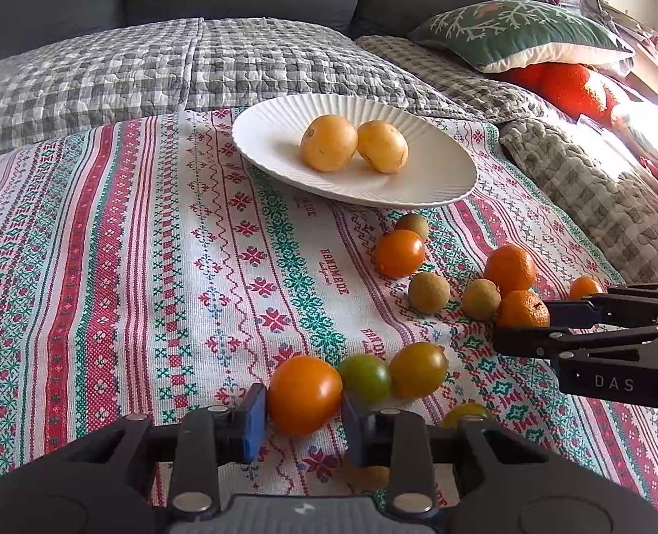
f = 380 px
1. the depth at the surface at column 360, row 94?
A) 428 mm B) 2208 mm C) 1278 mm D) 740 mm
A)
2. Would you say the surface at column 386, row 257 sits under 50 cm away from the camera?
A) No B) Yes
B)
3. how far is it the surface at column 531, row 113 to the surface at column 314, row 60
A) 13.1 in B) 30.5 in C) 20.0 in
A)
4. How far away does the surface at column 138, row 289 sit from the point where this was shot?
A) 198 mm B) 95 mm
A)
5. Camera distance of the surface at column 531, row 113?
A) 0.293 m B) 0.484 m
B)
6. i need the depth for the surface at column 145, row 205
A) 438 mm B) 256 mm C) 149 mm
B)
